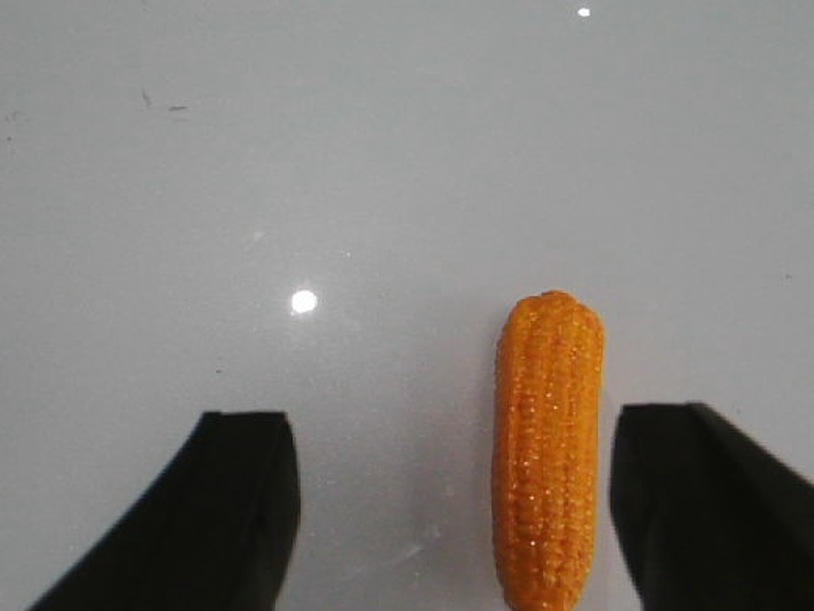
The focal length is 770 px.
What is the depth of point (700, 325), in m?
0.38
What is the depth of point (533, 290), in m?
0.39
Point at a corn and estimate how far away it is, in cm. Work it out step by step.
Position in the image: (551, 348)
Edges: (493, 461), (596, 466)
Apparent size = √((596 - 493)² + (466 - 461)²) = 103 px
Real size ≈ 4.0 cm
Depth = focal length × real size / apparent size = 770 × 4.0 / 103 = 29.9 cm
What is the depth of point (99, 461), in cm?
33.1
